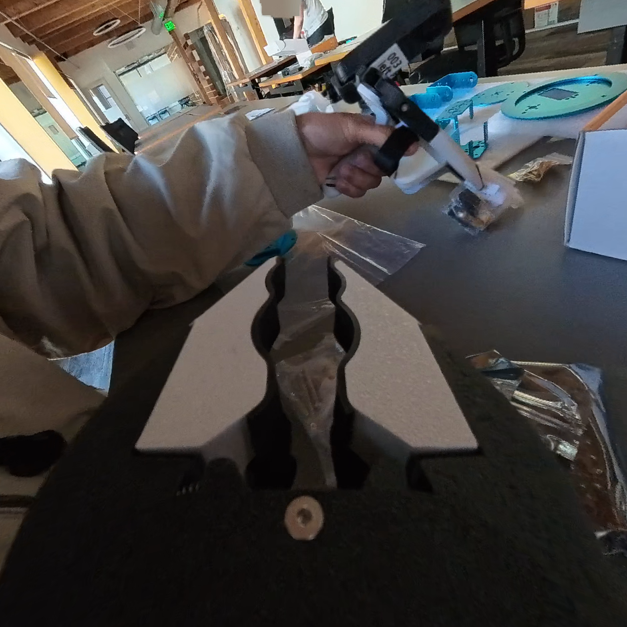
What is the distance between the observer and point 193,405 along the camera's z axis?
0.238ft

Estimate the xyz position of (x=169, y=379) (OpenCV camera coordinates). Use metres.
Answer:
(-0.035, 0.016, 0.079)

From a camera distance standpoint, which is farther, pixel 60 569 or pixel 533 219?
pixel 533 219

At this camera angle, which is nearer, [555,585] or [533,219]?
[555,585]

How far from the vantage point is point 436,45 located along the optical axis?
0.309m

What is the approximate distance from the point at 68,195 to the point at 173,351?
332 millimetres

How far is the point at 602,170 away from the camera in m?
0.193

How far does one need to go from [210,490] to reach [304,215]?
426 millimetres

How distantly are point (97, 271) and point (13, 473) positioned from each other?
195mm

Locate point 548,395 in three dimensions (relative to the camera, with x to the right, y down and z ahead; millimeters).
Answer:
(110, 38, 156)

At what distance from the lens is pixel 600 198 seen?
0.204 metres

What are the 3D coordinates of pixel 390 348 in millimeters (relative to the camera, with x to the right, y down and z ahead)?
(20, 9, 88)

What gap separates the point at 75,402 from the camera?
29.2cm

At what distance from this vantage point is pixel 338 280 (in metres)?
0.119

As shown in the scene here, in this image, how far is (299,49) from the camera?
9.094 ft

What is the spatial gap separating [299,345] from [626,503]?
0.661ft

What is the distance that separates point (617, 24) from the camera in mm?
867

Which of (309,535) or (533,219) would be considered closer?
(309,535)

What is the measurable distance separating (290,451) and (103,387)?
0.827 feet

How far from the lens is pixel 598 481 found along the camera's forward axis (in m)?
0.133

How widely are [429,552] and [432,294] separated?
0.758ft
